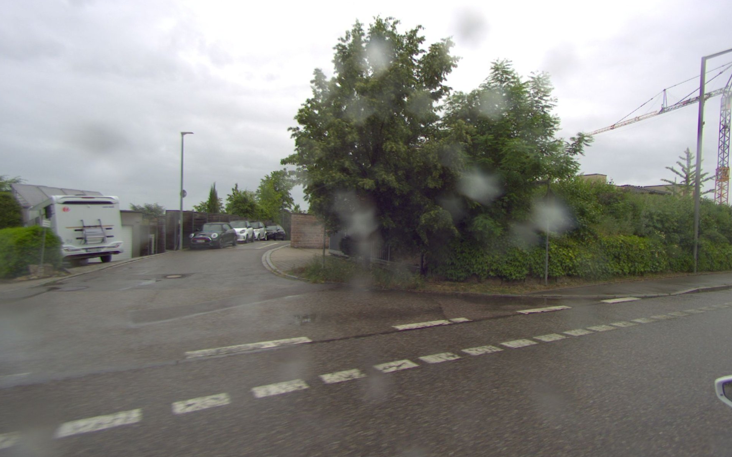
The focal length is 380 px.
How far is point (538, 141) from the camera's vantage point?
11.0 metres

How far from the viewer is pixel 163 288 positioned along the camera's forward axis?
8433 millimetres

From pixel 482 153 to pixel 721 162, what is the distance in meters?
70.0

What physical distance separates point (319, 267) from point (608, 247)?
929 cm

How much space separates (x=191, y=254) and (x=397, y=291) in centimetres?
1000

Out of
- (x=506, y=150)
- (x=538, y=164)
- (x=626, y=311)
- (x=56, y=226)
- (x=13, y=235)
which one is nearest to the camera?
(x=626, y=311)

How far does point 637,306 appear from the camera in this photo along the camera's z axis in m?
7.75

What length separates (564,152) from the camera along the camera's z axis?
9650 millimetres

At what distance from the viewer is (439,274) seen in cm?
1076

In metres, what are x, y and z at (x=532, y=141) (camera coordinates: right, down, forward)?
(4.71, -2.36, 10.65)

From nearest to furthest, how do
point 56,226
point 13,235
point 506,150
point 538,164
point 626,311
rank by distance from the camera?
point 626,311, point 506,150, point 538,164, point 13,235, point 56,226

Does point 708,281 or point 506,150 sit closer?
point 506,150

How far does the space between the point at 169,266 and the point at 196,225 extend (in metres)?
8.36

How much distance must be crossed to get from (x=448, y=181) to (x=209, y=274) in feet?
24.0

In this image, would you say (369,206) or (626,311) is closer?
(626,311)

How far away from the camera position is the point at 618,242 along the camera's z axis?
12497 millimetres

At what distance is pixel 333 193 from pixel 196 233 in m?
13.6

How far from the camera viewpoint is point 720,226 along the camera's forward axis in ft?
58.6

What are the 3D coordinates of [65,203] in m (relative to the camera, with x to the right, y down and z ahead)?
(-12.02, -0.95, 15.18)

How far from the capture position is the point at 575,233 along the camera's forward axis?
11612 mm

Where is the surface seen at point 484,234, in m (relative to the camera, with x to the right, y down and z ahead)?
(3.20, 0.14, 10.17)

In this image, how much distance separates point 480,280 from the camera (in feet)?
33.5

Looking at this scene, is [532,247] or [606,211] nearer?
[532,247]
